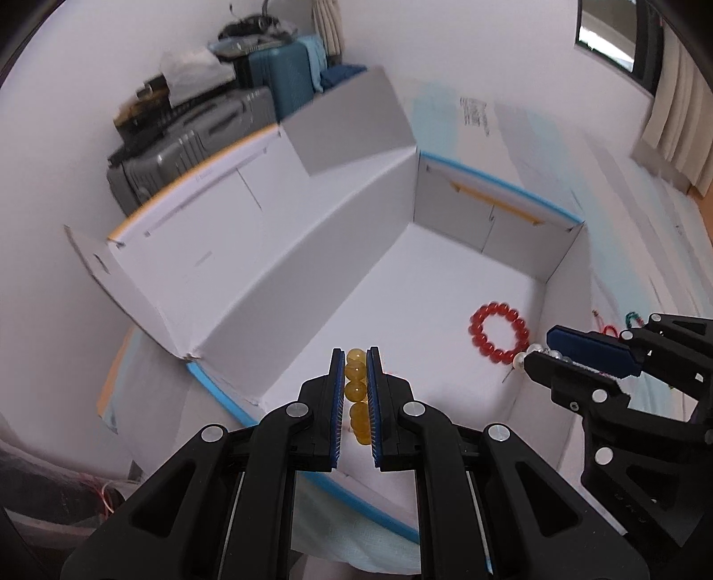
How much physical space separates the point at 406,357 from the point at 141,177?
559 millimetres

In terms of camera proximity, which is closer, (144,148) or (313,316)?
(313,316)

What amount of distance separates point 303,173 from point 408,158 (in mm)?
224

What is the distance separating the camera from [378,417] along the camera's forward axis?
7.8 cm

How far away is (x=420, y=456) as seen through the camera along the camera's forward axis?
0.065 m

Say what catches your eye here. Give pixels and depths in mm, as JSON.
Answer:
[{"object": "open white box", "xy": [445, 249], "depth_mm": 358}]

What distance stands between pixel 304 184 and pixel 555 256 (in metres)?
0.409

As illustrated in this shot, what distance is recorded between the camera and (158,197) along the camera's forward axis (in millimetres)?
289

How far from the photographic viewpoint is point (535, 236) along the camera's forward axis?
279 millimetres

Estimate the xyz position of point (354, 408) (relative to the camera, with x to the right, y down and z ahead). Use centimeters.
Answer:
(0.0, 5.0, 11.1)

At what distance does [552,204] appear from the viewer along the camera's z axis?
240 mm

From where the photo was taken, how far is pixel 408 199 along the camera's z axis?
1.131 feet

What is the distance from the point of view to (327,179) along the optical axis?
422 millimetres

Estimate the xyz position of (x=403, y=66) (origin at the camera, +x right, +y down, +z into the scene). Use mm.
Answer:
(198, -904, 807)

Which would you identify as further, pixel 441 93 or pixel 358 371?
pixel 441 93

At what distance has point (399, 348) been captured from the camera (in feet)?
0.907

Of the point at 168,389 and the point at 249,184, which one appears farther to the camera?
the point at 249,184

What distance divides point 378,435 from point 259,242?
0.345 m
